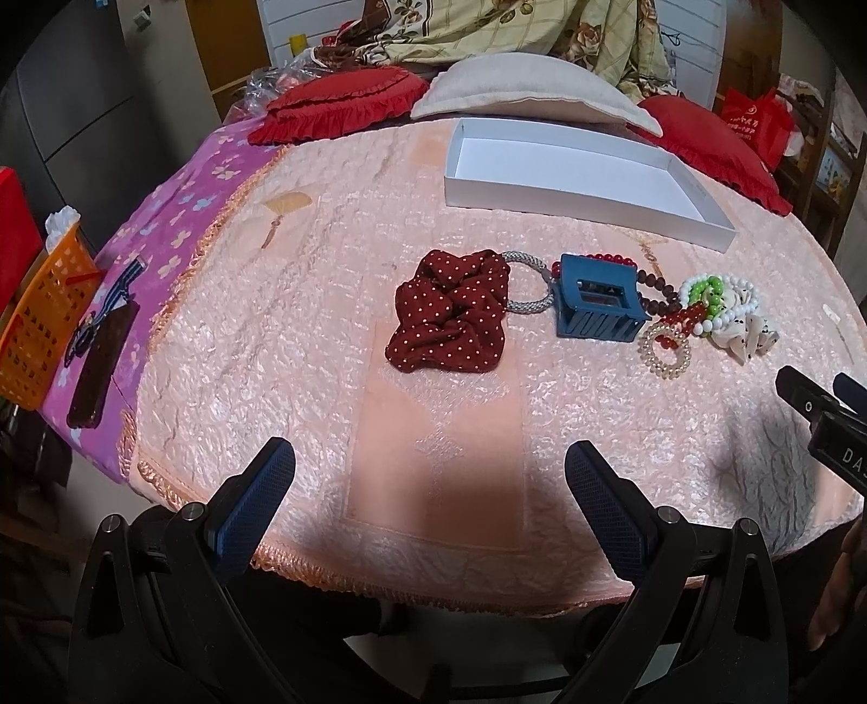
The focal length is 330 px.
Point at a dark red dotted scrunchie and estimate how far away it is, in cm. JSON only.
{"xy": [449, 317], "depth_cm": 20.1}
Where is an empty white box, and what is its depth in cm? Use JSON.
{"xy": [569, 193], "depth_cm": 26.3}
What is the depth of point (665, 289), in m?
0.23
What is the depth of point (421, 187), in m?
0.33
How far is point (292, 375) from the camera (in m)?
0.21
